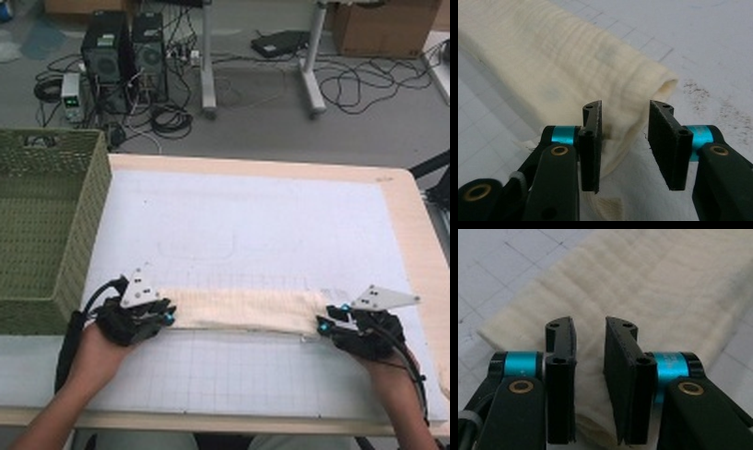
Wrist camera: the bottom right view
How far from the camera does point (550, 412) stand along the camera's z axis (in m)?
0.076

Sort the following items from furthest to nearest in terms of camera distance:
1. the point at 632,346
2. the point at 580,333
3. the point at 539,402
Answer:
the point at 580,333
the point at 632,346
the point at 539,402

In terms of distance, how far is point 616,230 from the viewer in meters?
0.156

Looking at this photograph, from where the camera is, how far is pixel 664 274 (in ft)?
0.453

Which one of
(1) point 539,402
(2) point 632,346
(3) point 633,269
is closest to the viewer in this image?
(1) point 539,402

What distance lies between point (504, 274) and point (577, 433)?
0.090m

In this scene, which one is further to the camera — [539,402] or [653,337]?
[653,337]

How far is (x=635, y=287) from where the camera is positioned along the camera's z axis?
131 millimetres

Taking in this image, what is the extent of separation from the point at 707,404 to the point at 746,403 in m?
0.060

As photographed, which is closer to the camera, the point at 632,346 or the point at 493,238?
the point at 632,346

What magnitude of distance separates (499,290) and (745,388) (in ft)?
0.379

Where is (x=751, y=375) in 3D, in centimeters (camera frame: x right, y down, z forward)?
(5.7, 1.4, 12.5)

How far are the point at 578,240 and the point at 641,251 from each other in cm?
3.5

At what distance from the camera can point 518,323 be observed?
0.109 metres

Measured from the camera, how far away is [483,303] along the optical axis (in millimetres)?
130

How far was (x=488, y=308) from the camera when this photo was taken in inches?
5.07

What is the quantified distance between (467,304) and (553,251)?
53 millimetres

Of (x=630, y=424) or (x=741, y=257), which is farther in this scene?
(x=741, y=257)

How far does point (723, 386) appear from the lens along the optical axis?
4.78 inches

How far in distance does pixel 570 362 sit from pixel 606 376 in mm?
26

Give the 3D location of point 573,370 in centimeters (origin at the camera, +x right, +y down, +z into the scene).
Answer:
(-0.9, 0.8, 7.6)

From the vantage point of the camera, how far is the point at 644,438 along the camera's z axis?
8.2 centimetres

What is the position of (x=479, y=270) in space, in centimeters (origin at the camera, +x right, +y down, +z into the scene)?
(-6.5, -3.6, 14.0)
